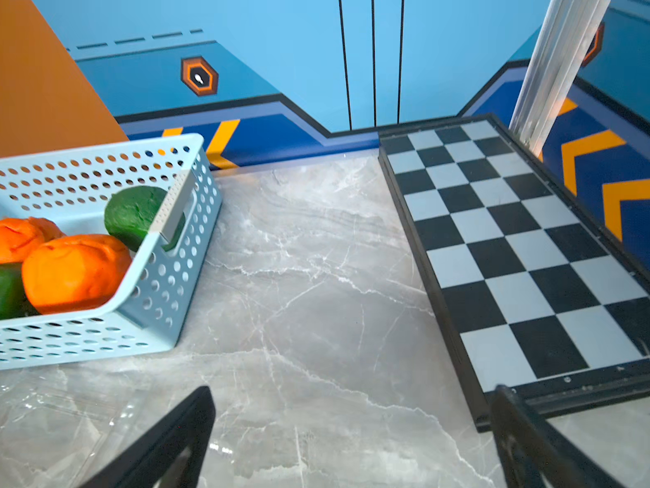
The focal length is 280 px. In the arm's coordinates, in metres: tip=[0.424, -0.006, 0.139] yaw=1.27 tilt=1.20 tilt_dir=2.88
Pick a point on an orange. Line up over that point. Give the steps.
Orange: at (74, 269)
Going straight down, the gripper lands at: (369, 456)
Offset right in the picture: about -0.244 m
Offset up in the picture: about 0.114 m
Picture right, in the arm's axes = (cos(yaw), sin(yaw)) = (cos(1.27), sin(1.27)) = (0.296, 0.955)
Picture up, in the arm's axes = (-sin(yaw), cos(yaw)) = (-0.955, 0.296)
Move = offset right * picture right + offset up * picture up = -0.244 * (0.296, 0.955) + 0.114 * (-0.955, 0.296) = (-0.181, -0.199) m
Target = tip + move = (0.424, -0.006) + (-0.181, -0.199) = (0.243, -0.205) m
Distance to move = sqrt((-0.181)^2 + (-0.199)^2) = 0.269 m
Lined up before moving (within 0.02 m)? 0.269 >= 0.02, so no
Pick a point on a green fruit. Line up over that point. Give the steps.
Green fruit: at (134, 204)
Going straight down, the gripper lands at: (369, 456)
Offset right in the picture: about -0.232 m
Offset up in the picture: about 0.192 m
Picture right, in the arm's axes = (cos(yaw), sin(yaw)) = (cos(1.27), sin(1.27)) = (0.296, 0.955)
Picture up, in the arm's axes = (-sin(yaw), cos(yaw)) = (-0.955, 0.296)
Move = offset right * picture right + offset up * picture up = -0.232 * (0.296, 0.955) + 0.192 * (-0.955, 0.296) = (-0.252, -0.165) m
Target = tip + move = (0.424, -0.006) + (-0.252, -0.165) = (0.172, -0.171) m
Distance to move = sqrt((-0.252)^2 + (-0.165)^2) = 0.301 m
Lined up before moving (within 0.02 m)? 0.301 >= 0.02, so no
